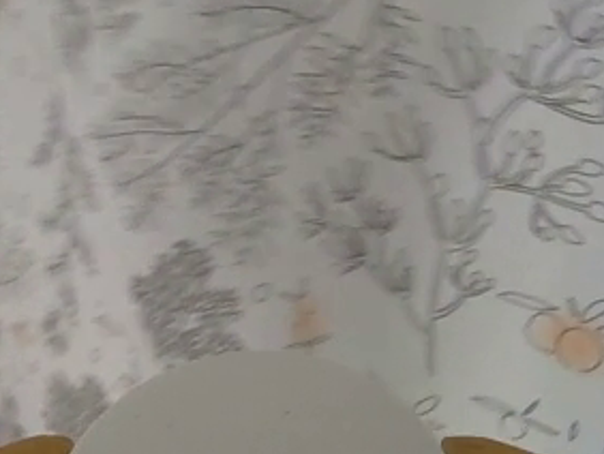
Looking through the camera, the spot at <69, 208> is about 29.9 cm away.
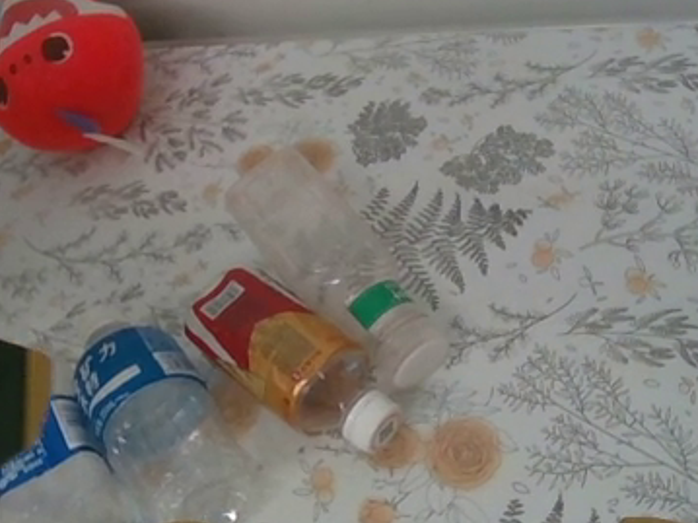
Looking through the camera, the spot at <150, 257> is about 55.5 cm away.
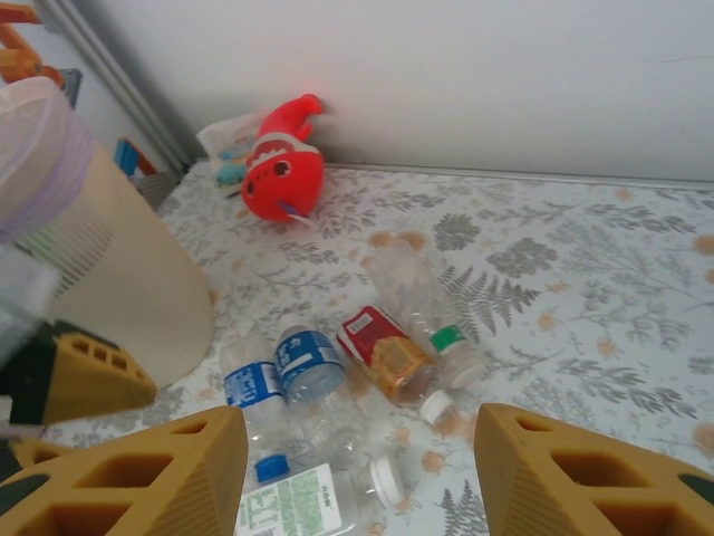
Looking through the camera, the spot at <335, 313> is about 53.5 cm away.
